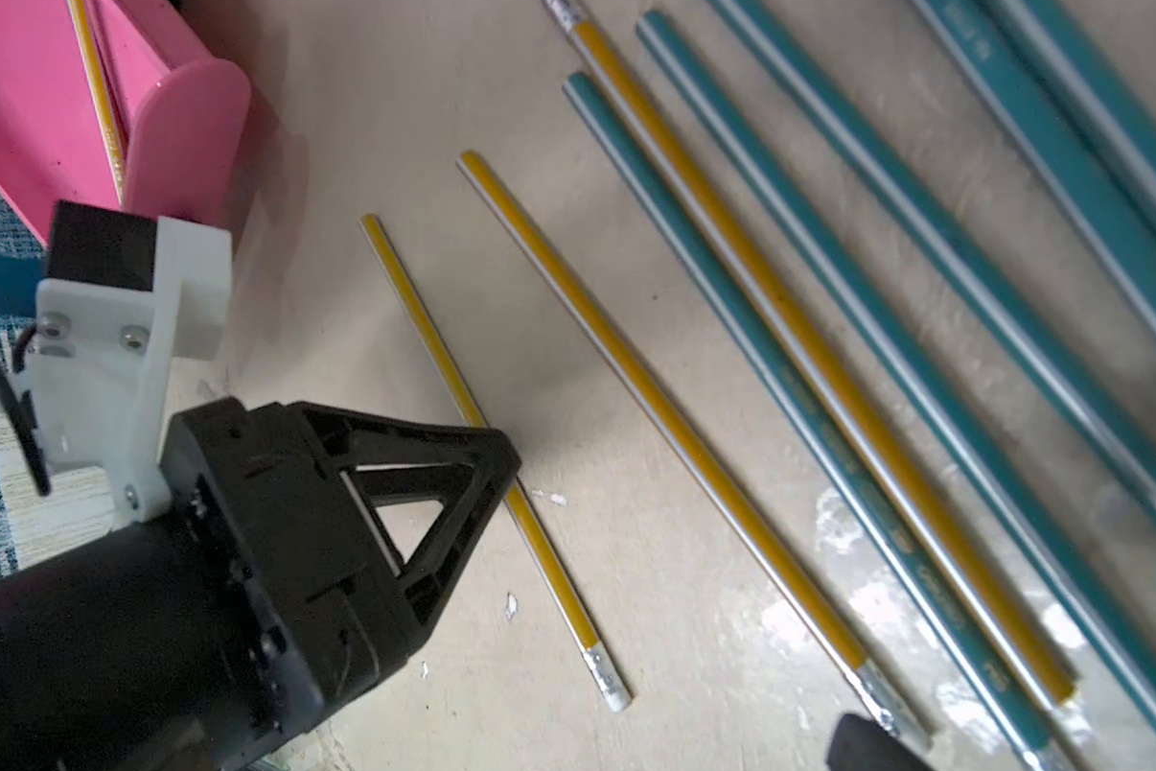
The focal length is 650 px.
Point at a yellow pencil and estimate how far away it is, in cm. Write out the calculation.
Location: (643, 385)
Edge pixels: (469, 151), (919, 749)
Apparent span = √((919 − 469)² + (749 − 151)²) = 748 px
Real span ≈ 18.8 cm
Depth = focal length × real span / apparent span = 650 × 18.8 / 748 = 16.3 cm
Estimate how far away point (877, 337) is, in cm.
12.8
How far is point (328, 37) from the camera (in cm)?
26.0
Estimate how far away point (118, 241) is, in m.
0.170
